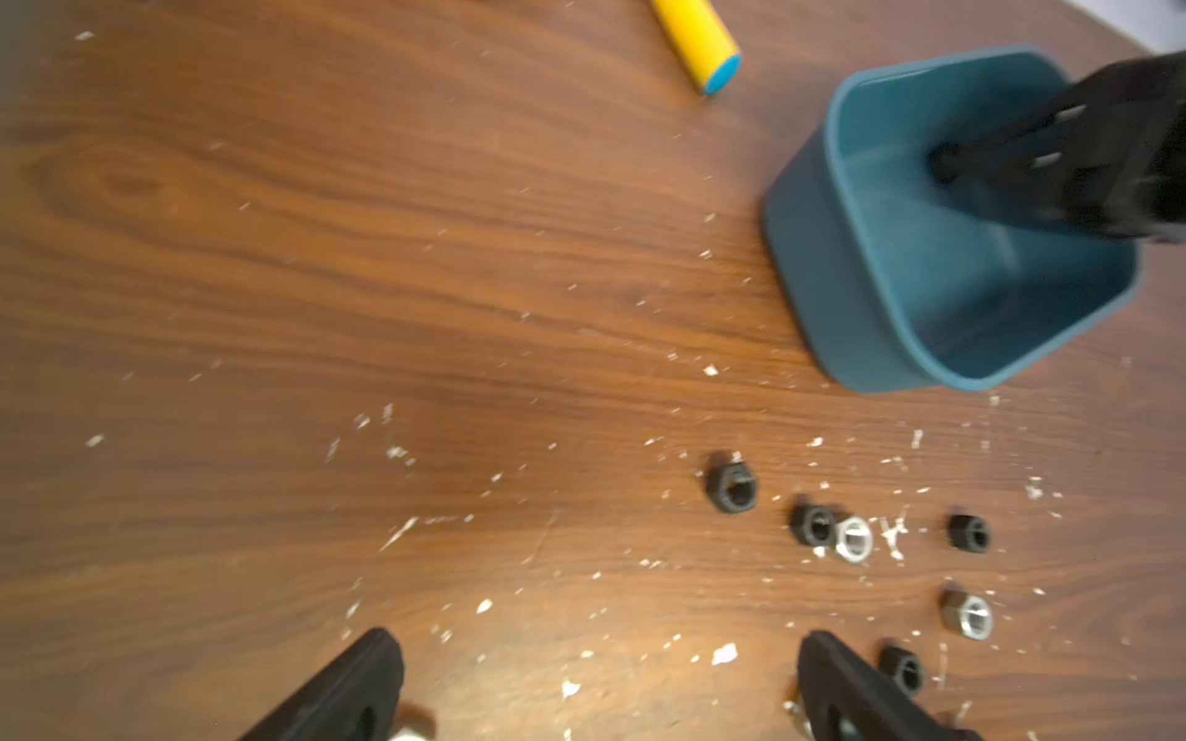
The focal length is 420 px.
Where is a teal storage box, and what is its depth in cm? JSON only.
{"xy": [933, 297], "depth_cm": 30.2}
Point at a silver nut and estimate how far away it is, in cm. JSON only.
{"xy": [965, 608], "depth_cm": 25.3}
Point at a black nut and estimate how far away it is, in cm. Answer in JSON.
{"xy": [731, 480], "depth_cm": 22.8}
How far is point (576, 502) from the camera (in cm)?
20.5
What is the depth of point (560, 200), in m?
0.227
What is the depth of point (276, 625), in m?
0.163
